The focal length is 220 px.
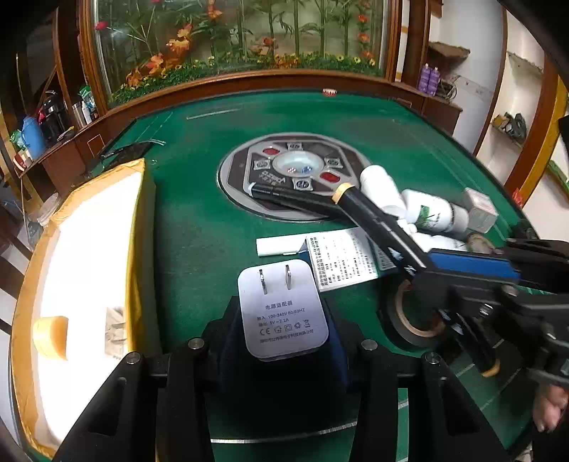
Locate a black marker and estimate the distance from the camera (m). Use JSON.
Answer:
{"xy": [377, 222], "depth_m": 0.100}

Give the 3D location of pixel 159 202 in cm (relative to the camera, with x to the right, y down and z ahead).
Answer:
(-13.7, -4.9, 21.5)

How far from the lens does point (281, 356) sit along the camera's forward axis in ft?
0.313

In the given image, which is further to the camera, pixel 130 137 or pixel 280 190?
pixel 130 137

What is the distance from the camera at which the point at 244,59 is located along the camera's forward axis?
85.4 centimetres

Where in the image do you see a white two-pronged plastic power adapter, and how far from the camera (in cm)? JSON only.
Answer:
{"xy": [281, 311], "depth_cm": 10.4}

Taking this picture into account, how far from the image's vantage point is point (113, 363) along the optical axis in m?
0.101

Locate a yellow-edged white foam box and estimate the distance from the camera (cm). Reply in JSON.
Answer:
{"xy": [137, 227], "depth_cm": 13.3}

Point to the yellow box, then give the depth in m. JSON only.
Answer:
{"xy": [137, 249], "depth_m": 0.124}

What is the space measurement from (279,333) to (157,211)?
0.186m

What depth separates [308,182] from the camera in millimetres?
227

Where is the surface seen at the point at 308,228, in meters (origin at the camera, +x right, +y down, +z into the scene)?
(0.023, -0.014, 0.187)

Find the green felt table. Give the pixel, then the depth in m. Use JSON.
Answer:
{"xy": [199, 227], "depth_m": 0.190}

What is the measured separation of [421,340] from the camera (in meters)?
0.110

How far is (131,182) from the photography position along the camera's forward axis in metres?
0.207

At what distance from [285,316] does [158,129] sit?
47.6 centimetres

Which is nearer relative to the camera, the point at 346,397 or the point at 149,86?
the point at 346,397

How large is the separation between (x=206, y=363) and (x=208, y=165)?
247 mm

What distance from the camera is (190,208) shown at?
0.207 m

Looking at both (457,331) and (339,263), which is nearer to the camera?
(457,331)

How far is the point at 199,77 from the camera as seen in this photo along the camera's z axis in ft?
2.868

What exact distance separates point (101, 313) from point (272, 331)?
125 mm
